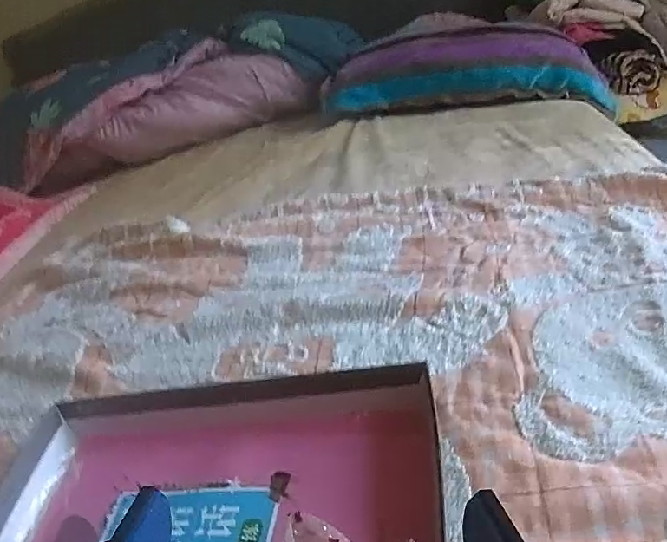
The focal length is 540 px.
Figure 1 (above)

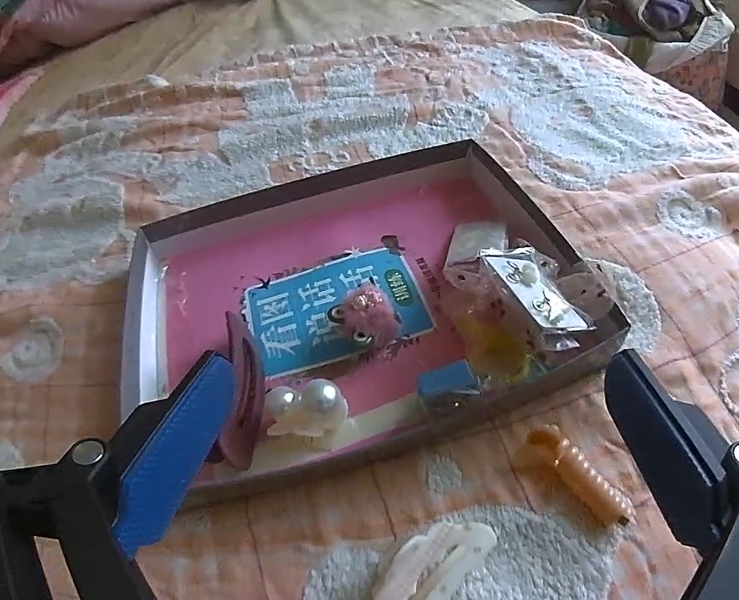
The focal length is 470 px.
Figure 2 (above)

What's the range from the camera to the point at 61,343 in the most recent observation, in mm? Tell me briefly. 321 mm.
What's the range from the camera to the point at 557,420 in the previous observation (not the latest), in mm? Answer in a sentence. I'd estimate 312 mm.
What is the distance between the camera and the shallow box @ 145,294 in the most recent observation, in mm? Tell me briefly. Maybe 330 mm.
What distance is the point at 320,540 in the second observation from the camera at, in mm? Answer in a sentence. The point at 320,540 in the second observation sits about 229 mm away.
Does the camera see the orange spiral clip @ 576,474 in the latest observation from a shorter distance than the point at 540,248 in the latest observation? Yes
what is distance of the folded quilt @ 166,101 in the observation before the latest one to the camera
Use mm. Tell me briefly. About 1242 mm.
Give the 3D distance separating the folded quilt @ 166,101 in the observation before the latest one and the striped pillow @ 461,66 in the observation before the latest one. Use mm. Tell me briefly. Looks like 701 mm.
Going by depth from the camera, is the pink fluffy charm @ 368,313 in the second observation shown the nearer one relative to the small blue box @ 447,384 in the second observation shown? No
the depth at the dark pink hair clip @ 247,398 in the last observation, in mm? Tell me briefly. Estimated at 272 mm.
